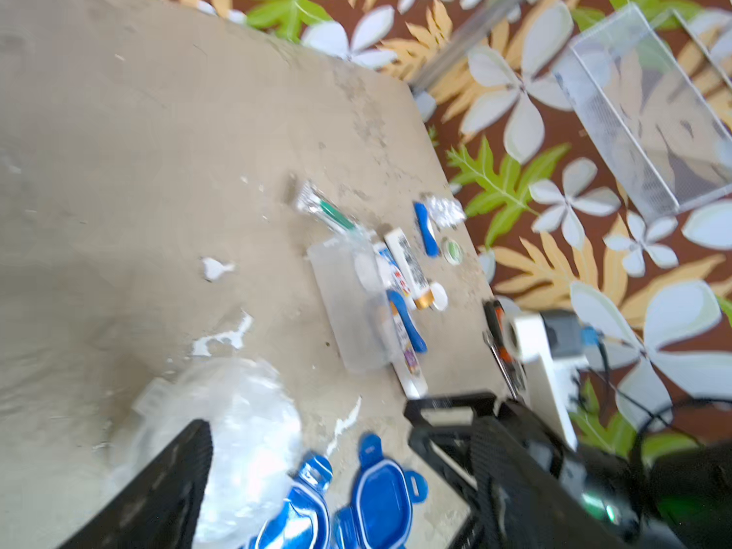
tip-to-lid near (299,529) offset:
4.4 cm to the left / 26.3 cm down / 10.0 cm forward
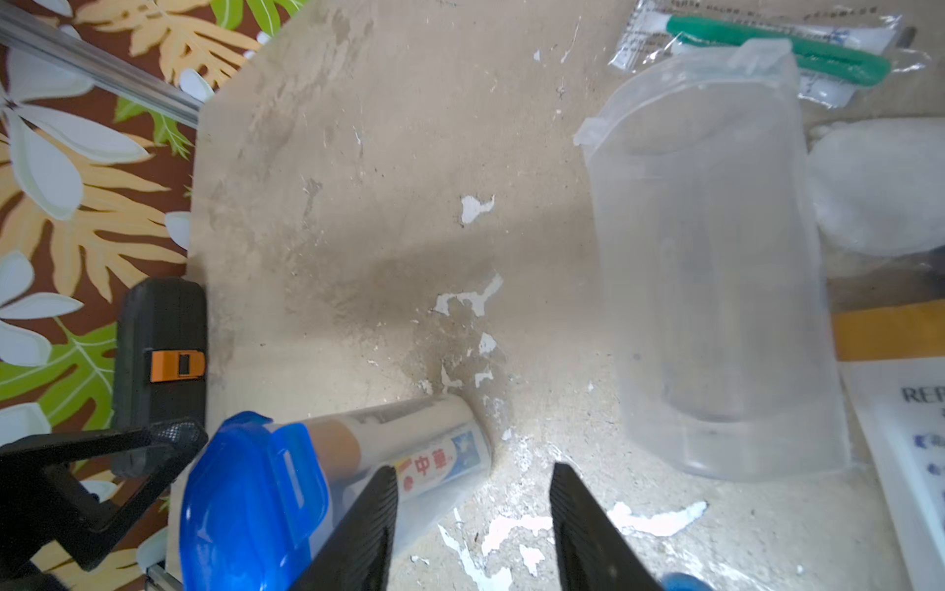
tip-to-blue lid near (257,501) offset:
7.7 cm to the left / 2.8 cm down / 1.2 cm forward
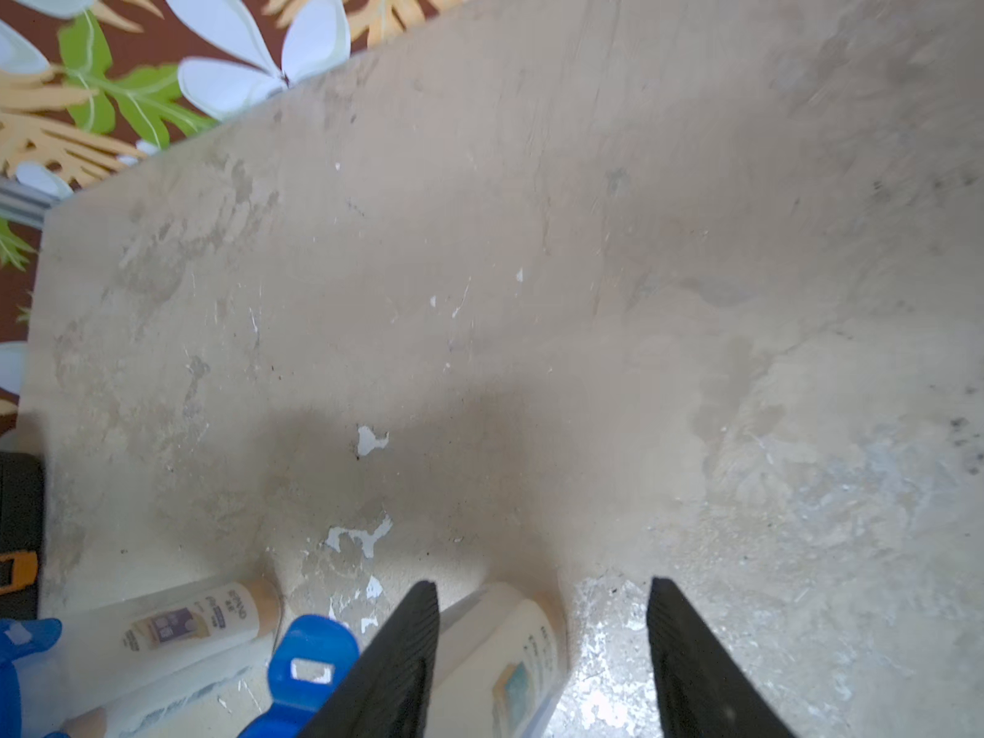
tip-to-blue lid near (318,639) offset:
6.9 cm to the left / 4.0 cm down / 1.7 cm forward
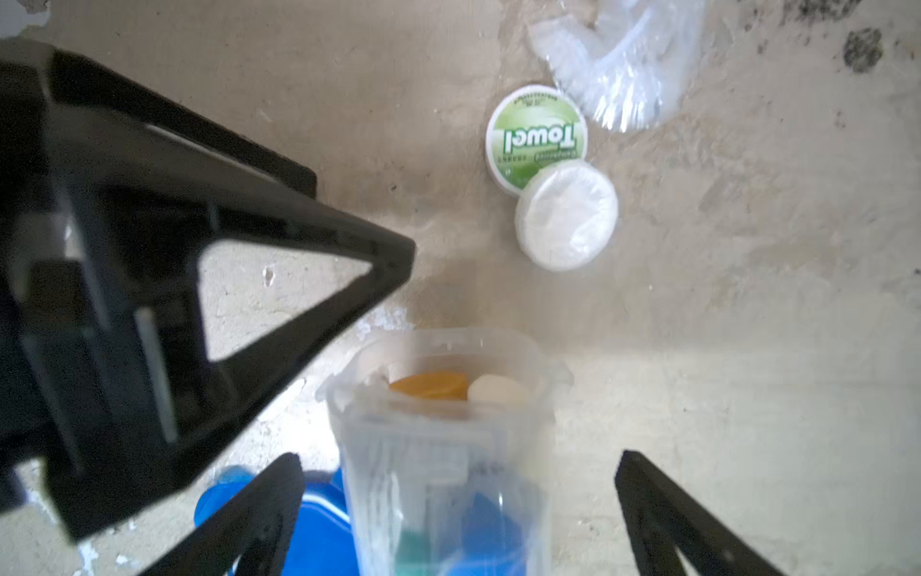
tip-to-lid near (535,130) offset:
3.4 cm to the right / 8.1 cm up / 9.9 cm forward
